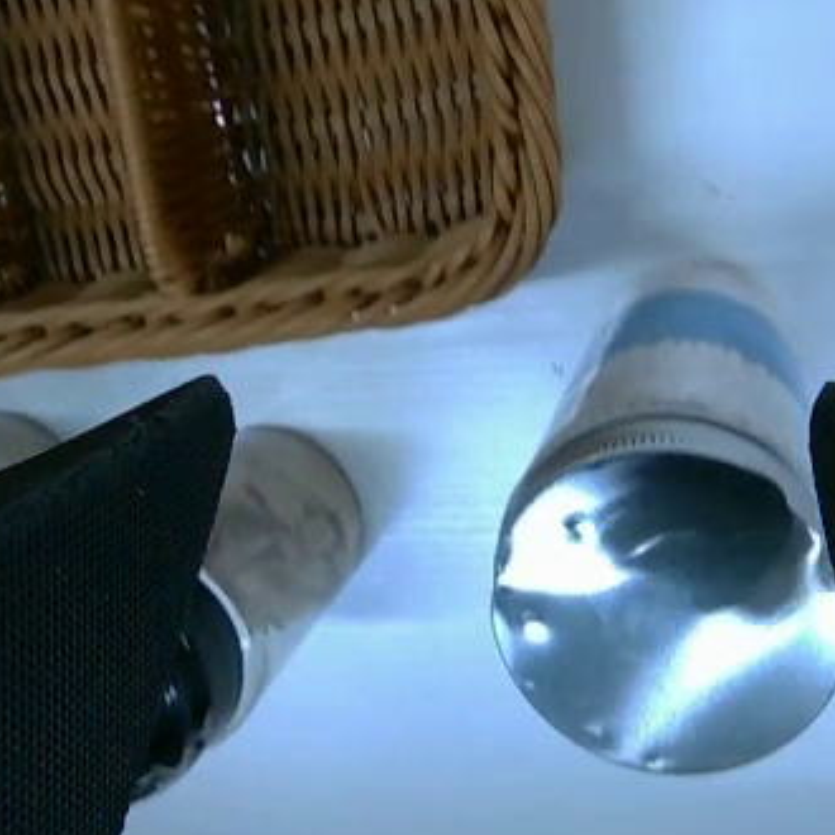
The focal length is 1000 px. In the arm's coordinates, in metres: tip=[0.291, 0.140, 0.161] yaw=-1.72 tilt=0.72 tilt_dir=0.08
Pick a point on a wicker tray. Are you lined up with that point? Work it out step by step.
Wicker tray: at (137, 46)
Spot straight below the gripper: (642, 252)
Gap right in the picture ≈ -0.121 m
Gap up in the picture ≈ 0.058 m
Picture right, in the arm's axes = (cos(yaw), sin(yaw)) = (cos(-1.72), sin(-1.72)) = (-0.149, -0.989)
Picture up, in the arm's axes = (-sin(yaw), cos(yaw)) = (0.989, -0.149)
Move = gap right * picture right + gap up * picture up = -0.121 * (-0.149, -0.989) + 0.058 * (0.989, -0.149) = (0.075, 0.111) m
Target = tip + move = (0.291, 0.140) + (0.075, 0.111) = (0.366, 0.251) m
Length of the move = sqrt(0.075^2 + 0.111^2) = 0.134 m
Lined up (within 0.02 m)? 0.134 >= 0.02, so no
